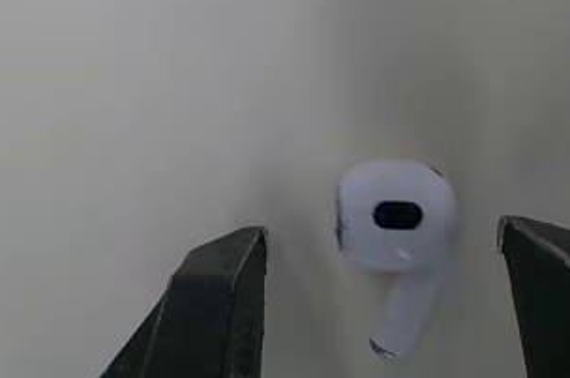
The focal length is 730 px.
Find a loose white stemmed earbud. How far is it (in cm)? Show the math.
Location: (394, 225)
Opposite edges: (353, 260), (450, 260)
Span in the image = 450 - 353 = 97 px
Real span ≈ 1.4 cm
Distance from the camera = focal length * real span / span in the image = 730 * 1.4 / 97 = 10.5 cm
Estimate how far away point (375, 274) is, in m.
0.106
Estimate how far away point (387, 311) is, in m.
0.107
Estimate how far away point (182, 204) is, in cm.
10.4
